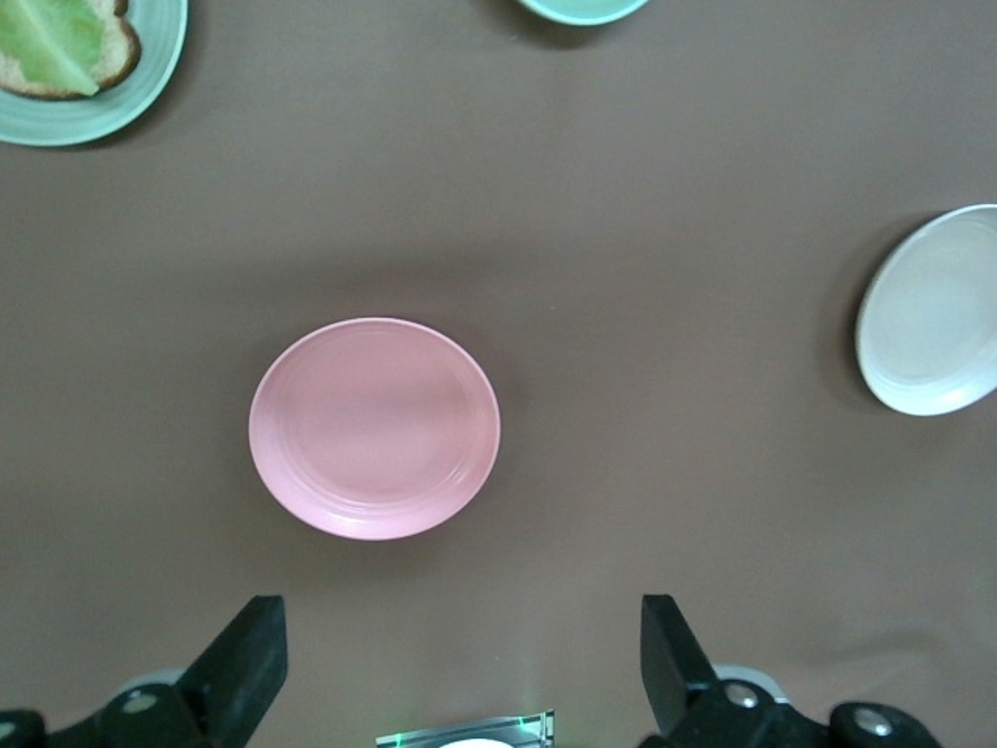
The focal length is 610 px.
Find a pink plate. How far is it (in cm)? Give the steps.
Pixel: (374, 429)
Edge pixels: (248, 429), (499, 429)
Apparent size = 499 - 248 = 251 px
Physical size ~ 19.9 cm
Depth = focal length * physical size / apparent size = 610 * 19.9 / 251 = 48.4 cm
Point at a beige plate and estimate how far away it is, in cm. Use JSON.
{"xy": [932, 312], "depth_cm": 55.8}
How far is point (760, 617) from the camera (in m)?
0.670
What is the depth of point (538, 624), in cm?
61.8
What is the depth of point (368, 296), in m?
0.471
